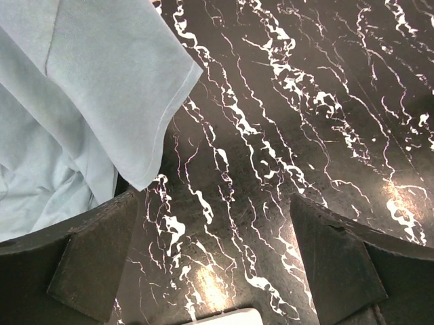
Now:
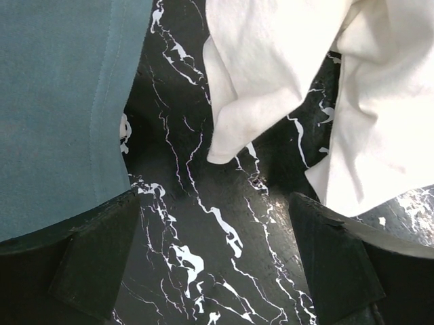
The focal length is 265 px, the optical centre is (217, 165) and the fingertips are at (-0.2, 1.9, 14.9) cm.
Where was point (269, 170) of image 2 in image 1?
[233, 170]
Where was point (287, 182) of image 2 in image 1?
[243, 177]
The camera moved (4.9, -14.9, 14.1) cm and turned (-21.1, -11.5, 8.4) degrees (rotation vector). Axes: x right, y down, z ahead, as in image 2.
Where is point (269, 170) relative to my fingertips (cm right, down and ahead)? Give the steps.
Match in image 1: (233, 170)
Lens distortion: small
Corrected for the turn = (233, 170) rotated by (21.1, 11.5, -8.4) degrees = (284, 60)
Shift in y = 60 - 170 = -110 px
Pixels from centre = 60 - 165 = -105 px
Depth = (focal length · move down - pixels from centre · move ahead) / shift = (265 · (-14.9) - (-105) · 14.1) / (-110) = (-3948.5 - (-1480.5)) / (-110) = -2468 / (-110) = 22.4 cm
Right of the camera = (x - centre x) · depth / focal length = (269 - 217) · 22.4 / 265 = 4.4 cm
Down from the camera = (y - centre y) · depth / focal length = (170 - 165) · 22.4 / 265 = 0.4 cm
Offset = (right, down, depth) - fingertips = (4.4, 0.4, 22.4) - (-0.2, 1.9, 14.9) = (4.6, -1.5, 7.5) cm
If I closed now, would that point be between the fingertips? no
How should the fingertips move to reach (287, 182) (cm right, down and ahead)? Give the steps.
Match in image 1: (243, 177)
Lens distortion: small
Corrected for the turn = (243, 177) rotated by (21.1, 11.5, -8.4) degrees = (296, 66)
Shift in y = 66 - 182 = -116 px
Pixels from centre = 66 - 165 = -99 px
Depth = (focal length · move down - pixels from centre · move ahead) / shift = (265 · (-14.9) - (-99) · 14.1) / (-116) = (-3948.5 - (-1395.9)) / (-116) = -2552.6 / (-116) = 22.0 cm
Right of the camera = (x - centre x) · depth / focal length = (287 - 217) · 22.0 / 265 = 5.8 cm
Down from the camera = (y - centre y) · depth / focal length = (182 - 165) · 22.0 / 265 = 1.4 cm
Offset = (right, down, depth) - fingertips = (5.8, 1.4, 22.0) - (-0.2, 1.9, 14.9) = (6.0, -0.5, 7.1) cm
If I closed now, would that point be between the fingertips? no
